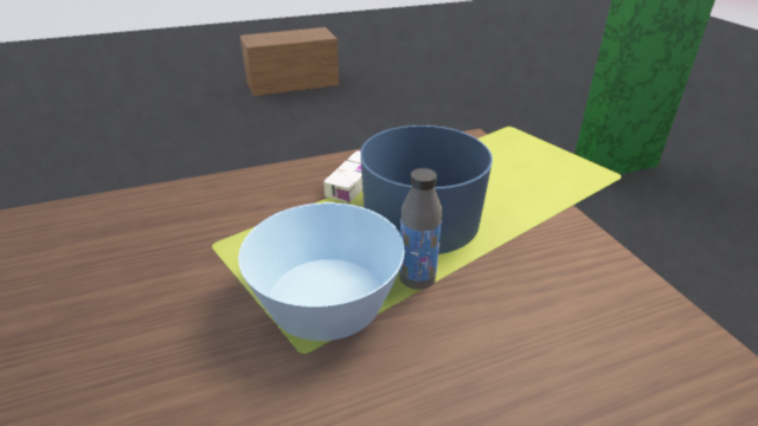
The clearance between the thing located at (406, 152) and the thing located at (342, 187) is 3.2 centimeters.
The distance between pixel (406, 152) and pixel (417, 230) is 24.9 centimeters.
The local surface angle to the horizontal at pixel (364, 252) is 71°.
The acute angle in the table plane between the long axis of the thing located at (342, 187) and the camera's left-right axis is 65°.
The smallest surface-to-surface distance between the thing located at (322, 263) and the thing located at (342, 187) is 13.5 centimeters.
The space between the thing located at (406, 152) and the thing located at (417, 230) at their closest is 1.6 centimeters.
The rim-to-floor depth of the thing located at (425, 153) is 11.3 centimeters.
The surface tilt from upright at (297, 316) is 17°.
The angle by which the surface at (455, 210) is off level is 87°.
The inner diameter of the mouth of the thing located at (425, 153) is 18.5 centimeters.
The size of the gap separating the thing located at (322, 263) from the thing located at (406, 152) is 3.2 centimeters.
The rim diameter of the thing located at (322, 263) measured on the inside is 19.5 centimeters.
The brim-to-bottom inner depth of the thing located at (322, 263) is 7.8 centimeters.
